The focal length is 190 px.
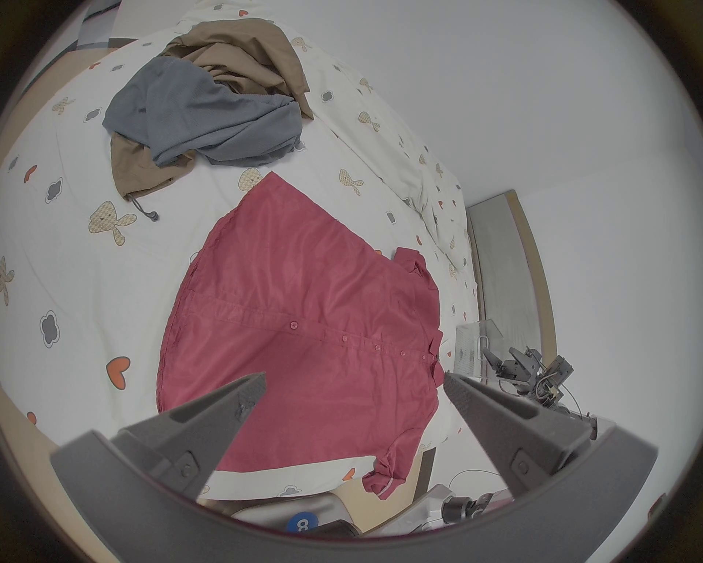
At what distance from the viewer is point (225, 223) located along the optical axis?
0.243 meters

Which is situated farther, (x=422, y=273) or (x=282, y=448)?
(x=422, y=273)

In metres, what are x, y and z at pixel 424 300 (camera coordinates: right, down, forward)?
(0.184, 0.045, 0.462)

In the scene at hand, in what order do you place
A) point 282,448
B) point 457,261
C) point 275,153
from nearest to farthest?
point 282,448
point 275,153
point 457,261

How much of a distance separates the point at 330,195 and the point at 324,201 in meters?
0.030

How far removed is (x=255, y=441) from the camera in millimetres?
209

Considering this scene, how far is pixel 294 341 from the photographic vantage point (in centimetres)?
28.5

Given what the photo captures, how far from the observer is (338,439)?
0.946ft

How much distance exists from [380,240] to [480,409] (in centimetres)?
47.1

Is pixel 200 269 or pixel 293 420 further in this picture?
pixel 293 420

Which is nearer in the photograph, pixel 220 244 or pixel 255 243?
pixel 220 244

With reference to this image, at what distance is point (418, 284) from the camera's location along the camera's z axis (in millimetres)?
446

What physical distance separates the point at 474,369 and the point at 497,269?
736mm

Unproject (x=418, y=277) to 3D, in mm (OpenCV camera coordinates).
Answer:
(164, -12, 449)

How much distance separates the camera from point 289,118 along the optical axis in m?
0.274

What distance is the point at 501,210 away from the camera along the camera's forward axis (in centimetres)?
106.8

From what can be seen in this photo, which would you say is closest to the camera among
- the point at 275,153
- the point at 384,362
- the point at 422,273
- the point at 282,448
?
the point at 282,448

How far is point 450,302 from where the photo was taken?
0.722 m

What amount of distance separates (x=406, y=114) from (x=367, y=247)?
0.886 metres

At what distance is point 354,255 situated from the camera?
0.377 metres

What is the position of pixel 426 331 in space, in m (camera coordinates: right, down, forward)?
(0.223, 0.147, 0.531)

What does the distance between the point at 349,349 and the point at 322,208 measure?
283mm

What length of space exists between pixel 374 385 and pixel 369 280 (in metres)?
0.223
